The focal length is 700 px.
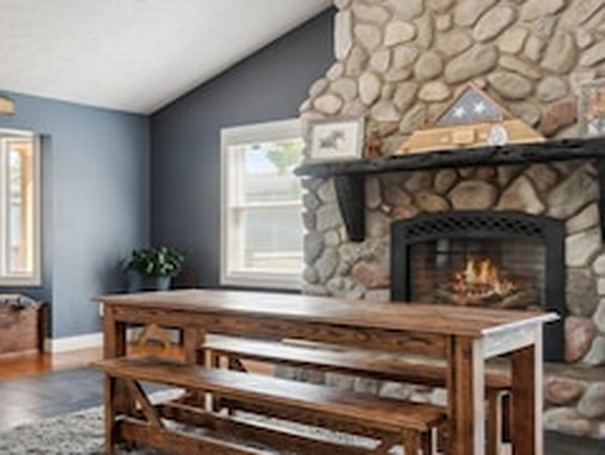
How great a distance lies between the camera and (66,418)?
144 inches

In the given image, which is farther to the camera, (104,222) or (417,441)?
(104,222)

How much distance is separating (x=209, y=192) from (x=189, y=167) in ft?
1.14

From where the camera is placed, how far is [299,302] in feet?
10.3

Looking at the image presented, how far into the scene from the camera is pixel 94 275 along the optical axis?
20.9 ft

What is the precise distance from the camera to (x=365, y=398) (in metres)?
2.67

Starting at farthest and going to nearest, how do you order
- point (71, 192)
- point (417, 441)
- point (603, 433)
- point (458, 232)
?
point (71, 192) → point (458, 232) → point (603, 433) → point (417, 441)

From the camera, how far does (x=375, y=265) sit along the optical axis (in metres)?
5.19

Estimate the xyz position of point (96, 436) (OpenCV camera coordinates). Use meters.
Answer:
(-1.02, 1.05, 3.36)

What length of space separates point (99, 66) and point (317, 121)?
184cm

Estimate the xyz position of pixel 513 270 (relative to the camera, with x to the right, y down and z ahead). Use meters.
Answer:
(1.25, 0.28, 4.94)

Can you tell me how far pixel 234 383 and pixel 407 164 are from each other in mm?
2320

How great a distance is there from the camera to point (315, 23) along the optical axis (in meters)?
6.09

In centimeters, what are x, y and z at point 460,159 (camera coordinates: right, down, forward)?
(88, -40, 461)

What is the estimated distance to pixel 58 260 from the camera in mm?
6003

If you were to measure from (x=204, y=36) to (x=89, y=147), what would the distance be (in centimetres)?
151

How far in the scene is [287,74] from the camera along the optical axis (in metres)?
6.20

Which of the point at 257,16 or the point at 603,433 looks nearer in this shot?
the point at 603,433

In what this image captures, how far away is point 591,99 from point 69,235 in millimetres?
4026

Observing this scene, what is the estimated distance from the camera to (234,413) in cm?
376

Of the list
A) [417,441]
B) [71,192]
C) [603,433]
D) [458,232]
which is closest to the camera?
[417,441]

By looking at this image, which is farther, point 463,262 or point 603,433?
point 463,262

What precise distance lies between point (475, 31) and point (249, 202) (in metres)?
2.36
